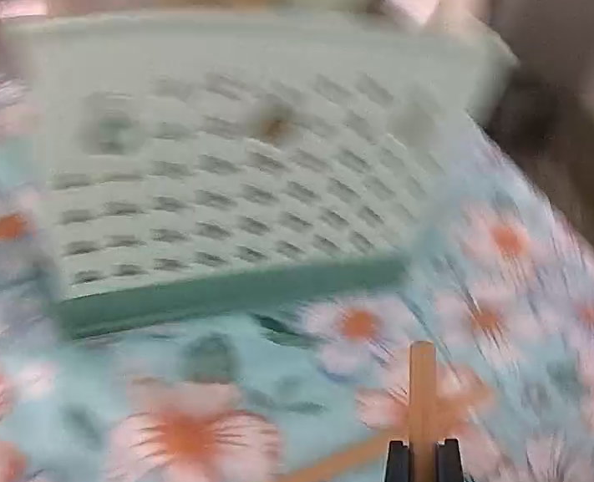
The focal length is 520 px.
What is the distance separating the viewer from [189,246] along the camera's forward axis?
0.221 m

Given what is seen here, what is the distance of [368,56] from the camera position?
0.595 feet

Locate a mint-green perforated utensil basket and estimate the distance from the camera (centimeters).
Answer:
(227, 167), 20.0 centimeters

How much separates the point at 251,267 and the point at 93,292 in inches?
2.97

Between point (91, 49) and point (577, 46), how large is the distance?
2.260 m

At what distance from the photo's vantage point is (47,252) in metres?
0.240

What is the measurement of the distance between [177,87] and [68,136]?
0.042m

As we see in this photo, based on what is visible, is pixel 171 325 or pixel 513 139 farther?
pixel 513 139

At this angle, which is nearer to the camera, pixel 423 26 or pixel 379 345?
pixel 423 26

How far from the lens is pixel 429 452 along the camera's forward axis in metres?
0.102

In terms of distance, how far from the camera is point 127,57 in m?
0.154

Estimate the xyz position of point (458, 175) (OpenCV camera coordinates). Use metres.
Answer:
(0.113, -0.049, 0.355)

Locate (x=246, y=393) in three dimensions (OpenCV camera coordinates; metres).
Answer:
(-0.022, 0.061, 0.203)

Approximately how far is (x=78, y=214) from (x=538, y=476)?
0.224 metres

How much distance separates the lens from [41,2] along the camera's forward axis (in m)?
1.136

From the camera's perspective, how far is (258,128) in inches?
7.54

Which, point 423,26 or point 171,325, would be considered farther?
point 171,325

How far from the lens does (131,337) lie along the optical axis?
21.5 cm
